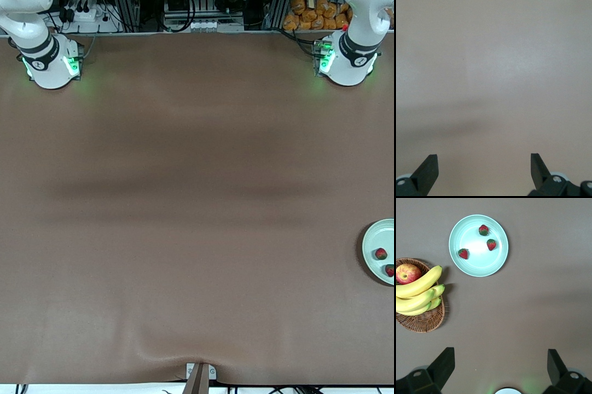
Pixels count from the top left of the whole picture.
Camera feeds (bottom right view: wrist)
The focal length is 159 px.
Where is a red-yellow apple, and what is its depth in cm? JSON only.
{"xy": [407, 273], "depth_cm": 50.4}
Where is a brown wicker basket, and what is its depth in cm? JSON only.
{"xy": [420, 320], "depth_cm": 61.1}
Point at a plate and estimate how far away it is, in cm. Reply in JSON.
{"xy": [477, 264], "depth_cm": 55.4}
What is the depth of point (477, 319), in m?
0.616
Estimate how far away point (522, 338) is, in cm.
63.3
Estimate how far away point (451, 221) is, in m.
0.527
